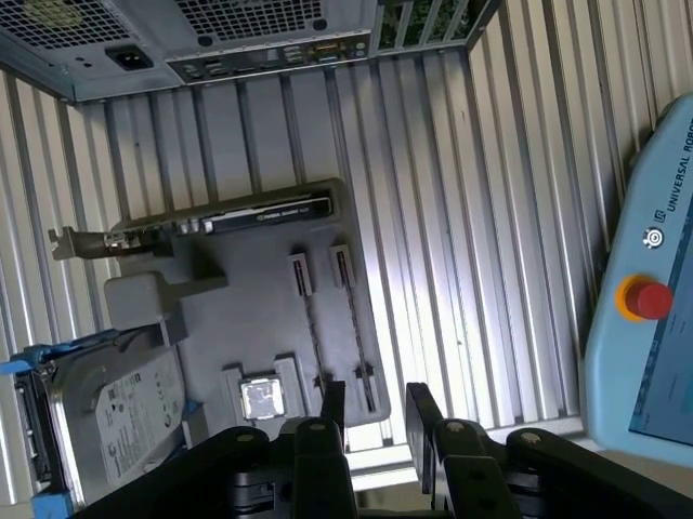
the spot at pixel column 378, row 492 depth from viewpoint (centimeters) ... 39.2
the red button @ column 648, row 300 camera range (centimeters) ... 31.7
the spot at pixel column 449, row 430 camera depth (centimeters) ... 11.1
